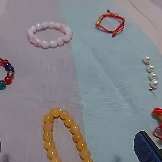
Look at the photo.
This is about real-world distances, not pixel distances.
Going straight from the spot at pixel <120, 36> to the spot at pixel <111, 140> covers 0.185 meters.
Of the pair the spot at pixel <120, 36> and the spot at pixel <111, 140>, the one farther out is the spot at pixel <120, 36>.
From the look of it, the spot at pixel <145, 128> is 0.170 meters from the camera.
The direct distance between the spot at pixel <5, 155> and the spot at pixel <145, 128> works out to 0.151 meters.
